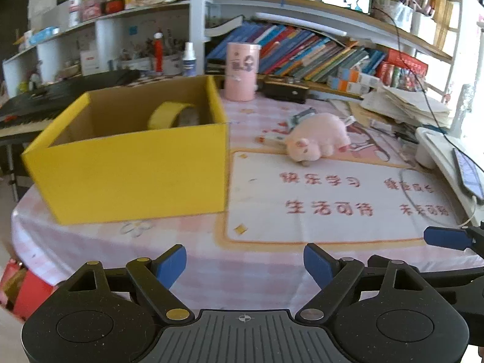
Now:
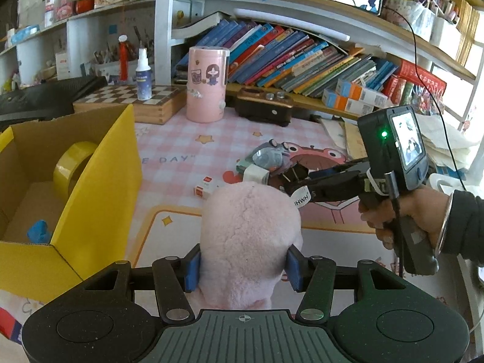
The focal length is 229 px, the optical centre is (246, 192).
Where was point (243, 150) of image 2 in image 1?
[278, 118]
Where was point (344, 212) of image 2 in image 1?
[360, 152]
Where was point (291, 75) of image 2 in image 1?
[301, 65]
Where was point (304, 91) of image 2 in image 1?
[313, 78]
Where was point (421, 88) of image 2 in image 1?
[406, 71]
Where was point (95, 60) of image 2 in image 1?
[123, 57]
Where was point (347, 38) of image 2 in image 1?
[344, 33]
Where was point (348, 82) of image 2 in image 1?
[347, 69]
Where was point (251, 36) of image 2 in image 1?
[268, 35]
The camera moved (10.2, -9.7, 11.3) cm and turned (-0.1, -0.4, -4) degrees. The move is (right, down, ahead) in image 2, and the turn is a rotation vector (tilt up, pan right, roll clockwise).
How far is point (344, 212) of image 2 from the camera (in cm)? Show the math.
Same point in image 1: (360, 152)
Lens distortion: too large to triangulate
Depth by eye ≈ 32.4 cm
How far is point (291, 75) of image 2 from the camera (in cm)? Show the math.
Same point in image 1: (301, 65)
Lens distortion: too large to triangulate
Depth by eye ≈ 59.1 cm
